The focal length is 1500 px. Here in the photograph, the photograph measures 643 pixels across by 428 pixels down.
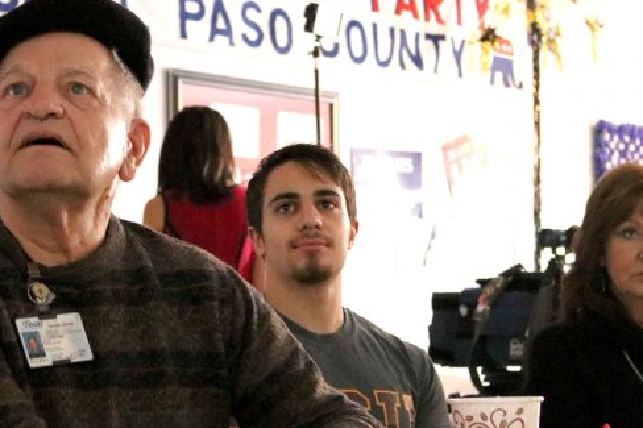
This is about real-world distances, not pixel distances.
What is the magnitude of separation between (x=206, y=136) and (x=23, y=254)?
316 centimetres

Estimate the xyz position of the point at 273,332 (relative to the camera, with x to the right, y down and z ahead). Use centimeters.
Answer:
(-6, 14, 179)

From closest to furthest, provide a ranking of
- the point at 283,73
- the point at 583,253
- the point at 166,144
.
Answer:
the point at 583,253 < the point at 166,144 < the point at 283,73

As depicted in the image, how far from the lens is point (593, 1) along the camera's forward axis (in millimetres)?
8943

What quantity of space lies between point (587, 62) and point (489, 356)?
3.57m

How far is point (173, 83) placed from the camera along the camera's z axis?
262 inches

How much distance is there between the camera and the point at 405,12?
25.5 ft

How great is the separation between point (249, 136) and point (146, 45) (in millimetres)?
5046

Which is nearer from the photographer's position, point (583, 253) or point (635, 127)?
point (583, 253)

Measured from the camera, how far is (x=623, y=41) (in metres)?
9.21

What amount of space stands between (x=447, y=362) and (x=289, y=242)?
11.2 feet

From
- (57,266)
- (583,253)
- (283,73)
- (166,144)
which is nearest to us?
(57,266)

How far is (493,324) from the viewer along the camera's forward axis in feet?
19.0

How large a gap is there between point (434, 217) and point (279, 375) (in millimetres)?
6199

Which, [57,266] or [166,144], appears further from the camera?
[166,144]

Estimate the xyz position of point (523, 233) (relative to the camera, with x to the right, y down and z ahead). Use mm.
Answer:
(1140, 112, 8512)

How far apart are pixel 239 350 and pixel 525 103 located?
22.7 feet

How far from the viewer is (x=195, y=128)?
4.80m

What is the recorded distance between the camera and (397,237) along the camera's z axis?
7.68 metres

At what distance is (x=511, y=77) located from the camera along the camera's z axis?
8.42 meters

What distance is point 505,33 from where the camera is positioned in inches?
329

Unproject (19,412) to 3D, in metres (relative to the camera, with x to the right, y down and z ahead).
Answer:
(-0.29, 0.19, 1.42)

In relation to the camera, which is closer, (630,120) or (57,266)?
(57,266)
